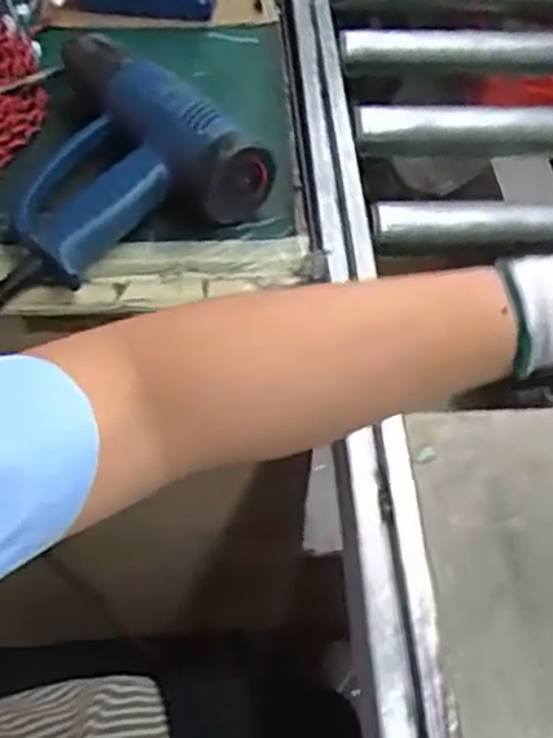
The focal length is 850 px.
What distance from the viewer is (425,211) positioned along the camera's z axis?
729 millimetres

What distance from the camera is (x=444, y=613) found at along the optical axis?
0.47 m

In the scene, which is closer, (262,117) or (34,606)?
(262,117)

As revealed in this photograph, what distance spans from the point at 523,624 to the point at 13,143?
21.75 inches

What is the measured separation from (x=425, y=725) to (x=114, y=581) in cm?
48.9

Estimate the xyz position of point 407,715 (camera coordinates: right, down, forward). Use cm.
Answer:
(6.9, 18.3, 44.9)

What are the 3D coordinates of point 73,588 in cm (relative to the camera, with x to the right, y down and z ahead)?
(-20.6, 22.3, 88.4)

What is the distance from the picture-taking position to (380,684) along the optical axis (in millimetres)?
451

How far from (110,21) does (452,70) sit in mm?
382

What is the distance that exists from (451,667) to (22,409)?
10.87 inches

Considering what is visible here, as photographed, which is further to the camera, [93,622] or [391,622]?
[93,622]

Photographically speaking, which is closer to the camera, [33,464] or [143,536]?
[33,464]

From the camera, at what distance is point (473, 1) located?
3.494 feet

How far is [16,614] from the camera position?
0.95 m

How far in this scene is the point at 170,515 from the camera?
0.81m

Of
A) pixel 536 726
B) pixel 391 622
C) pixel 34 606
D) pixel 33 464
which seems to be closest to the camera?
pixel 33 464

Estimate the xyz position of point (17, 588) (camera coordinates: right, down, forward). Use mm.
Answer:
(-265, 225, 893)

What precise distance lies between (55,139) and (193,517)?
36.2 centimetres

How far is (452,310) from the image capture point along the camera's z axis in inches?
13.82

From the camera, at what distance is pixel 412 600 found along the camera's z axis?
482 mm

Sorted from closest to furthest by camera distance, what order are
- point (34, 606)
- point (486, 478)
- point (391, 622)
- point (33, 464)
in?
point (33, 464), point (391, 622), point (486, 478), point (34, 606)

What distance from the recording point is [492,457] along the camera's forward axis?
0.55 meters

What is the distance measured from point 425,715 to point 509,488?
0.15 meters
